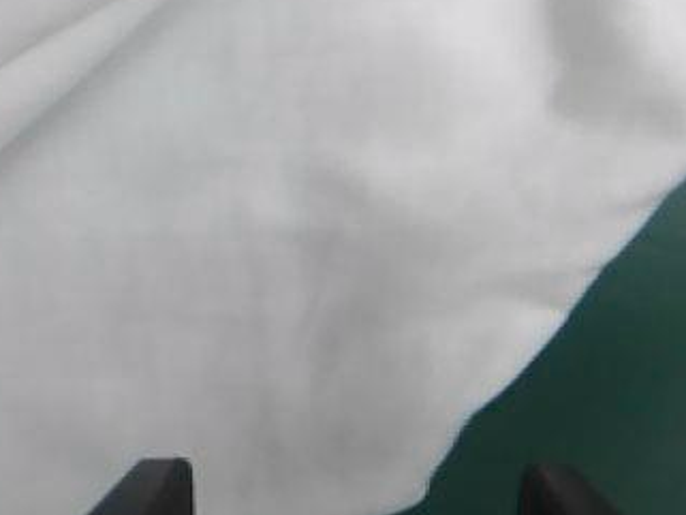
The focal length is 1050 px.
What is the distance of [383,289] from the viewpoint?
0.535 ft

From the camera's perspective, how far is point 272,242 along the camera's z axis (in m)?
0.165

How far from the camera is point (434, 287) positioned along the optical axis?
0.162 m

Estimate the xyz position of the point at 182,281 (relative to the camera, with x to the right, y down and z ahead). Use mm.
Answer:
(-26, 4, 168)

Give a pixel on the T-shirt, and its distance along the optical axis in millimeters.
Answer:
(195, 161), 165 millimeters

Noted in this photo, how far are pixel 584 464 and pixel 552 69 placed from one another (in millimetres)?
61

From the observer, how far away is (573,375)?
16.3cm

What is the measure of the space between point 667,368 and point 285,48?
7.6 cm

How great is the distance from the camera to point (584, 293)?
161 mm

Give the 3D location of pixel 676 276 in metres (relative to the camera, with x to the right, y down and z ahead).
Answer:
(0.050, 0.003, 0.159)

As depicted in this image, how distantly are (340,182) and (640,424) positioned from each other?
5.9cm

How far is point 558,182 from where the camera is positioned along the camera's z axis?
158mm

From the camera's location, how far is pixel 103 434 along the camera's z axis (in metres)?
0.175

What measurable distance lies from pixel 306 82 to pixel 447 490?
0.069 meters

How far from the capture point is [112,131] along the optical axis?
0.166 m
